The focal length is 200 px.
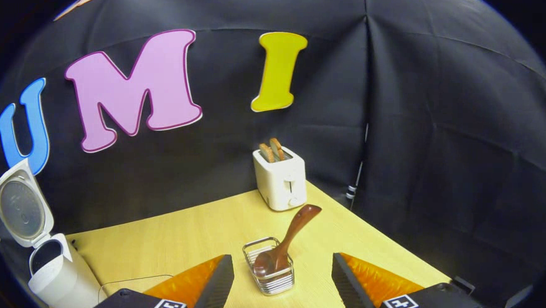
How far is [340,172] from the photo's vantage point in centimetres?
82.0

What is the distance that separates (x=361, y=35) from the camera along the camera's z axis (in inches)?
23.36

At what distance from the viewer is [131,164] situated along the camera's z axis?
47.6 centimetres

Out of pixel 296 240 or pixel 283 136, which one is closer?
pixel 296 240

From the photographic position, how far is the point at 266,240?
39.0 centimetres

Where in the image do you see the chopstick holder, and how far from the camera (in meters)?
[271,279], 0.286 meters

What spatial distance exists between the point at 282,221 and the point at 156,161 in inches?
16.86

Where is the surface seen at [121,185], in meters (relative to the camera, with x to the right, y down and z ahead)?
(-0.474, 0.096, 0.486)

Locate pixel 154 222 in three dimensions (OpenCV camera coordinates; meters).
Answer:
(-0.417, 0.258, 0.570)

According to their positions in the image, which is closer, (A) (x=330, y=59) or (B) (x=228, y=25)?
(B) (x=228, y=25)

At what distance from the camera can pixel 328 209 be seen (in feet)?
1.919

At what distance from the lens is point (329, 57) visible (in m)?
0.618

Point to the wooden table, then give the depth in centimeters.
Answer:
[174,239], 48.9 centimeters

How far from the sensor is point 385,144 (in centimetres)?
65.2

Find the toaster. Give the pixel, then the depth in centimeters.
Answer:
(280,179), 56.7 centimeters

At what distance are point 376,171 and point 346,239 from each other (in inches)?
15.08

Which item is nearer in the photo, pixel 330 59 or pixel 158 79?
pixel 158 79

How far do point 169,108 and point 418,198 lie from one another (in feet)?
2.793

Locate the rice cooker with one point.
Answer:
[52, 255]

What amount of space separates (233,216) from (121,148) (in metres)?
0.419

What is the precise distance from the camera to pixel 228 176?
678 mm
